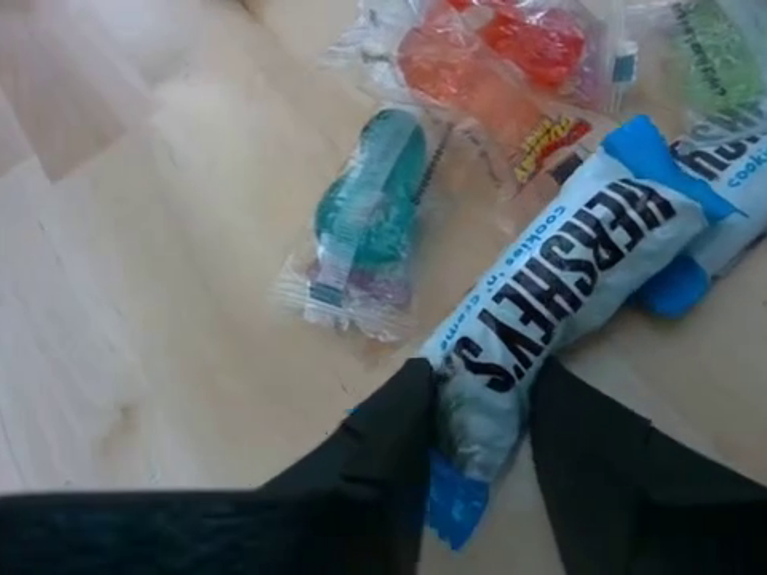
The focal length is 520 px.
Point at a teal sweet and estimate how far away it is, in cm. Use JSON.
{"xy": [368, 208], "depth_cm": 11.7}
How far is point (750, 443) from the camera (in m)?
0.094
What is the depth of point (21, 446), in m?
0.122
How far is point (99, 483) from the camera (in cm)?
11.5
